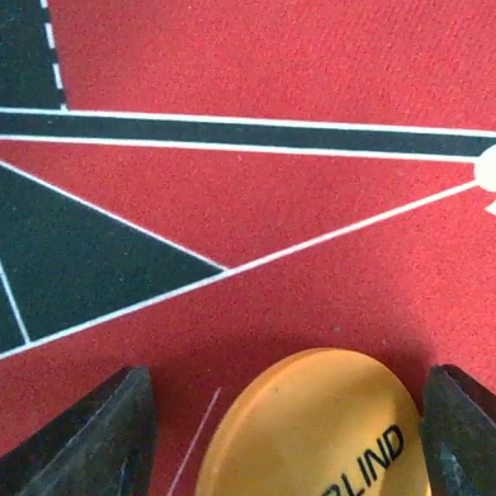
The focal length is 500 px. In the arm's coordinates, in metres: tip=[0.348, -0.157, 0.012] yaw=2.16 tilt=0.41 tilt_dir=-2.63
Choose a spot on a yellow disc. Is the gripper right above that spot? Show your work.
Yellow disc: pixel (310, 444)
Going straight down, the gripper lands at: (287, 397)
Offset right in the picture: about 0.004 m
Offset up in the picture: about -0.005 m
Picture right, in the arm's axes = (cos(yaw), sin(yaw)) = (cos(2.16), sin(2.16)) = (-0.556, 0.831)
Picture up, in the arm's axes = (-sin(yaw), cos(yaw)) = (-0.831, -0.556)
Move = offset right * picture right + offset up * picture up = 0.004 * (-0.556, 0.831) + (-0.005) * (-0.831, -0.556) = (0.002, 0.006) m
Target = tip + move = (0.348, -0.157) + (0.002, 0.006) = (0.350, -0.151) m
Length of the move = sqrt(0.002^2 + 0.006^2) = 0.006 m
Lined up (within 0.02 m)? 0.006 < 0.02, so yes
